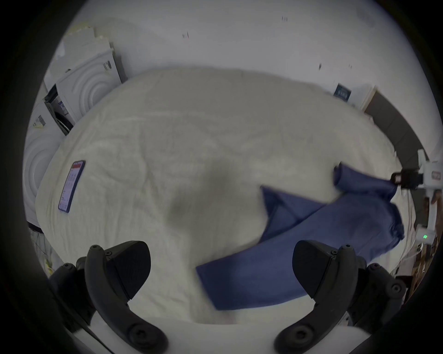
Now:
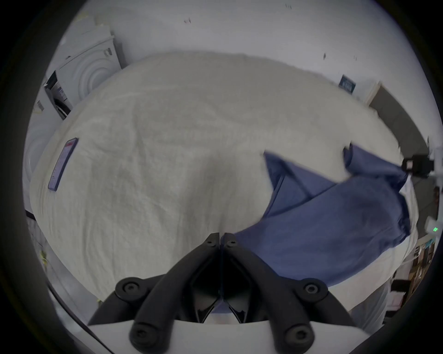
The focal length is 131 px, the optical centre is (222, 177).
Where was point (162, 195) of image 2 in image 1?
[176, 224]
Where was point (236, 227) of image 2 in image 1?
[238, 248]
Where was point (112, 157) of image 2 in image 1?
[124, 187]
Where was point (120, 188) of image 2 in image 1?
[137, 216]
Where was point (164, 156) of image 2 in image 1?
[174, 188]
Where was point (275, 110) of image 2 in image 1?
[270, 137]
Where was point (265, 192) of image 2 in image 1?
[262, 219]
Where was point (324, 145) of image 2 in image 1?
[316, 167]
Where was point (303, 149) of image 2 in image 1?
[295, 175]
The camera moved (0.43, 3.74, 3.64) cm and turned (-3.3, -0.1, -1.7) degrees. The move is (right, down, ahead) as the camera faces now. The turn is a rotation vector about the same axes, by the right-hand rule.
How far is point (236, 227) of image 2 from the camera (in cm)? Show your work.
In image 1: (238, 248)
Lens distortion: too large to triangulate
Estimated depth ≈ 14.6 cm
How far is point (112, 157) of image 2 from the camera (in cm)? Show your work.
In image 1: (124, 187)
Lens distortion: too large to triangulate
Estimated depth ≈ 18.1 cm
